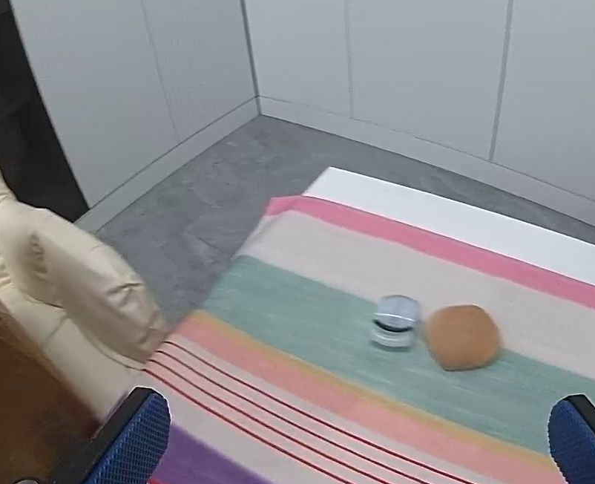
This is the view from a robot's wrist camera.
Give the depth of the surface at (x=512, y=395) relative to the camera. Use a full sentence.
Along the camera's viewing axis, the surface at (x=512, y=395) is 33.3 cm out.
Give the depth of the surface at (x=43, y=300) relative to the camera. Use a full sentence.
Along the camera's viewing axis, the surface at (x=43, y=300) is 53.0 cm out.
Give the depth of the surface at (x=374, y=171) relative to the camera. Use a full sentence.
Along the camera's viewing axis, the surface at (x=374, y=171) is 135.9 cm out.
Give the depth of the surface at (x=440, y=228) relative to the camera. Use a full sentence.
Along the camera's viewing axis, the surface at (x=440, y=228) is 48.7 cm out.
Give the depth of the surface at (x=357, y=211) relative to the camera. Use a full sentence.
Along the camera's viewing axis, the surface at (x=357, y=211) is 52.3 cm out.
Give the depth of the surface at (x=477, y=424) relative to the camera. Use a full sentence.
Along the camera's viewing axis, the surface at (x=477, y=424) is 32.0 cm out.
